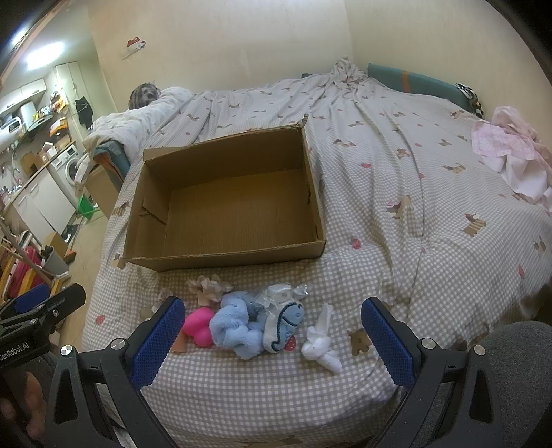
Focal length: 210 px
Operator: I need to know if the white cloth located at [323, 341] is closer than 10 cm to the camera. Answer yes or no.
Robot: No.
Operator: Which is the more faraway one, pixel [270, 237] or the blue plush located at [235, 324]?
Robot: Pixel [270, 237].
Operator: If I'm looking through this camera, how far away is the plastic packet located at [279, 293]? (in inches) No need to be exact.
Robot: 9 in.
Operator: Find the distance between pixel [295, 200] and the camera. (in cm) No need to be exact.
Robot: 36 cm.
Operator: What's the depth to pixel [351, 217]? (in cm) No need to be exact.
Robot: 34 cm.
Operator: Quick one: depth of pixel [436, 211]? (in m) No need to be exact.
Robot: 0.30 m.
